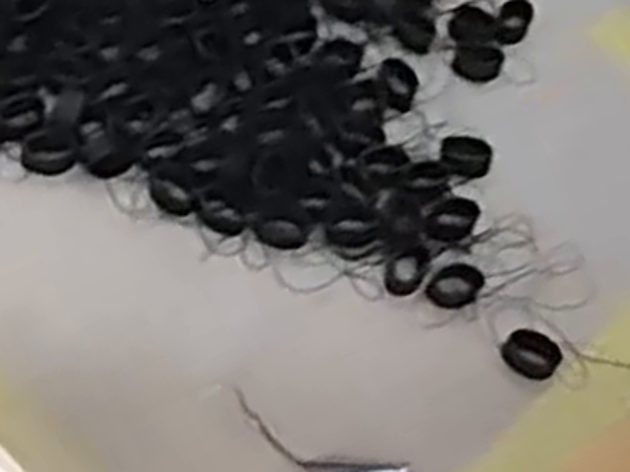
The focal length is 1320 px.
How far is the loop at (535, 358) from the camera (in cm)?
48.4
